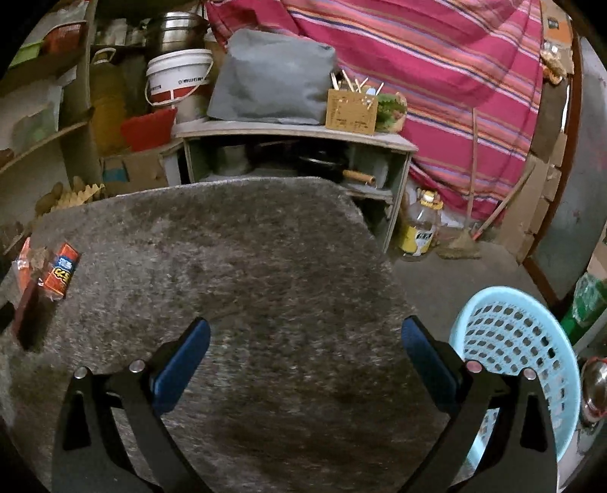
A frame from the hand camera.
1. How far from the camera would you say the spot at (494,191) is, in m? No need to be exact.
around 1.04 m
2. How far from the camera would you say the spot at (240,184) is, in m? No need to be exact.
around 0.39 m
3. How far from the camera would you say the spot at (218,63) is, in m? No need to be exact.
around 0.74 m
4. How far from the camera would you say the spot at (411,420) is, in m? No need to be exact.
around 0.12 m
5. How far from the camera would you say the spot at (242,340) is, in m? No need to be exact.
around 0.18 m
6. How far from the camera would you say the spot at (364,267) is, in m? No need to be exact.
around 0.25 m
